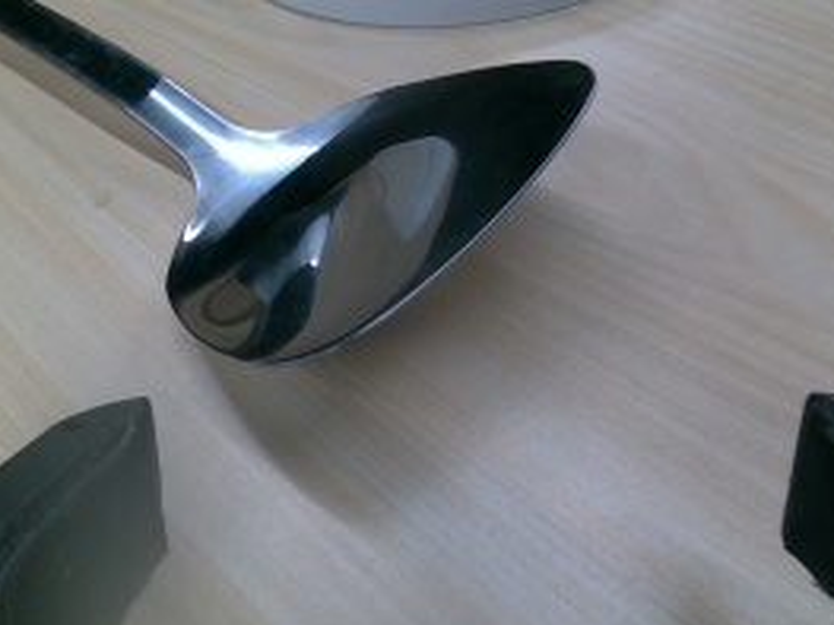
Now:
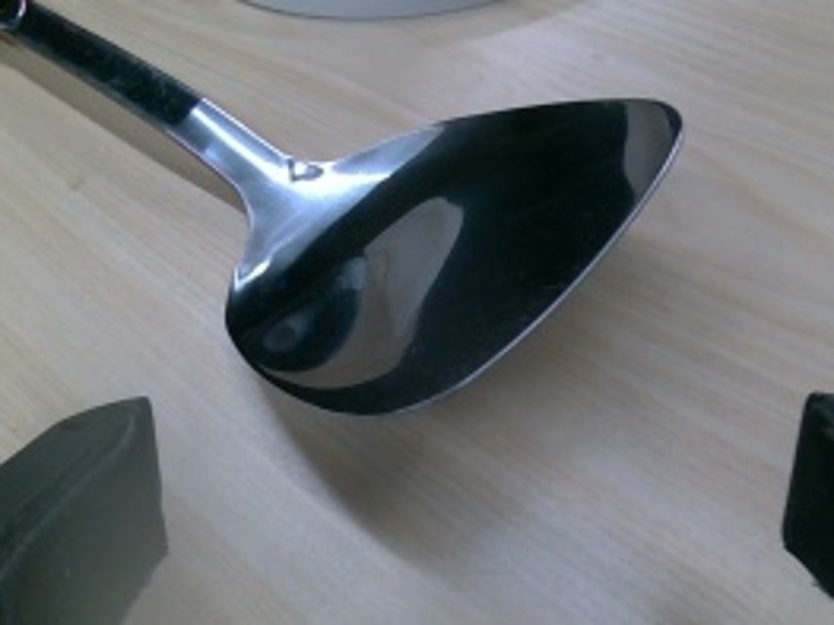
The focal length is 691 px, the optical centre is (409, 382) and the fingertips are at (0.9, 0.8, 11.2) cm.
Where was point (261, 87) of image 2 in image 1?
[272, 86]
